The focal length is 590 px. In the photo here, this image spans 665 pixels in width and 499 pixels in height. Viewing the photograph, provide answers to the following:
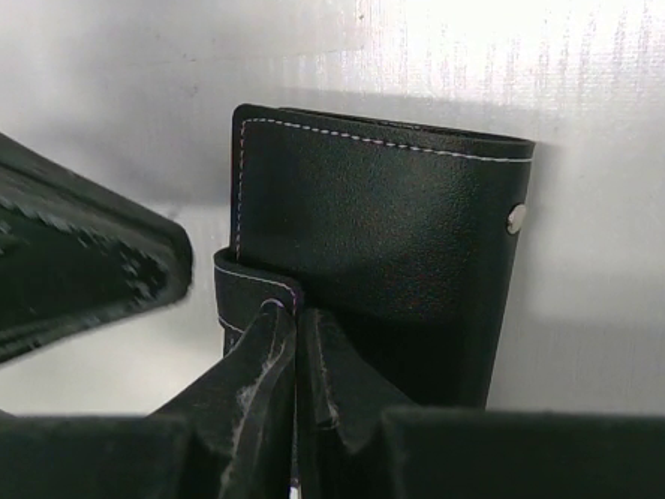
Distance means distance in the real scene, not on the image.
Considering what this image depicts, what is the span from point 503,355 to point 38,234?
11.1cm

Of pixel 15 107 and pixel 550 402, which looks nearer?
pixel 550 402

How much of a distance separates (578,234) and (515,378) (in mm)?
39

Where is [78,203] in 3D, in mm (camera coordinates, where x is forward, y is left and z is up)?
(124, 55, 10)

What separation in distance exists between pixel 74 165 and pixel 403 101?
0.138 metres

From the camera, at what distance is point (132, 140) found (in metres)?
0.199

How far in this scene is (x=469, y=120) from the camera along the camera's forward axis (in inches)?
5.42

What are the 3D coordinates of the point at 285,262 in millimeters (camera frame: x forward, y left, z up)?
(157, 13, -4)

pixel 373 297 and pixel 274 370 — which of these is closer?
pixel 274 370

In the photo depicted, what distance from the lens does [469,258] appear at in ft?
0.428

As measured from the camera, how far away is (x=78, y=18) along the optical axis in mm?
201

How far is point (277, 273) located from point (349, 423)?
0.086 metres

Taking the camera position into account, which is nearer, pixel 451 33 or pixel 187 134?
pixel 451 33

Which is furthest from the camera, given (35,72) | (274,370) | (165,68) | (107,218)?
(35,72)

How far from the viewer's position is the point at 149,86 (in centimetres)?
19.0

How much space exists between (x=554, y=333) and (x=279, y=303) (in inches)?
2.67

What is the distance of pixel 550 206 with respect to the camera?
5.22 inches

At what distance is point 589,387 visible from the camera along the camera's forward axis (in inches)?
5.40

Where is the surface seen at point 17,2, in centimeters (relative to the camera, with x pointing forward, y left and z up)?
(21.7, 12.0, 9.4)

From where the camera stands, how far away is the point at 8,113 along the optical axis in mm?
236

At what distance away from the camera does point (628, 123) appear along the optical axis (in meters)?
0.121

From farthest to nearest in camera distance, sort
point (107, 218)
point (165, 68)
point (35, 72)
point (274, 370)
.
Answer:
point (35, 72) > point (165, 68) > point (107, 218) > point (274, 370)
